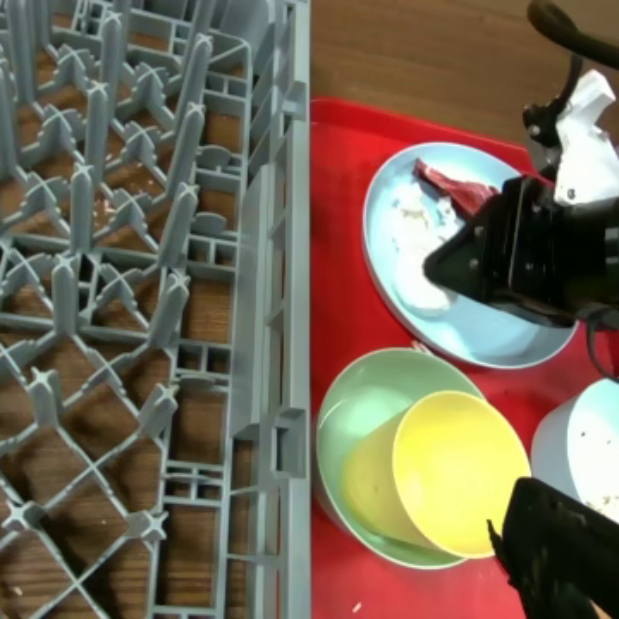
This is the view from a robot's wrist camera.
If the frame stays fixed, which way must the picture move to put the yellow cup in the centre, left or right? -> left
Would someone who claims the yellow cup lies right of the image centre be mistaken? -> no
